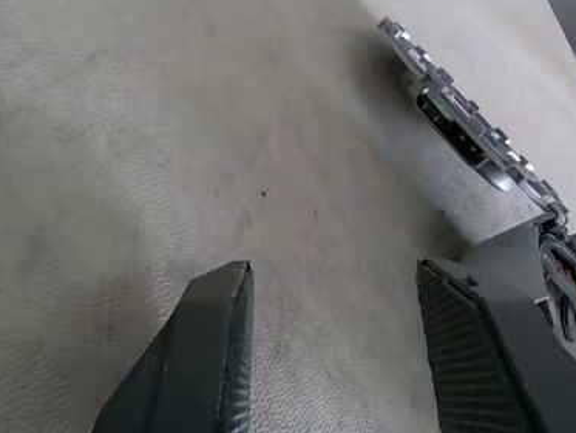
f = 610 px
Please report the distance between the lens and the surface at (473, 276). Measure in centimetres. Number only.

9.8

Give me the range from the camera to the surface at (19, 392). Measure in centimetres. Number only.

8.4

So how far away from us is the surface at (402, 160) in this picture in centimetres? Number only.

20.5

Given the surface at (280, 92) and the surface at (237, 240), return the one closer to the camera.

surface at (237, 240)

The surface at (235, 25) vs the surface at (190, 375): is the first one farther from the camera?

Yes.

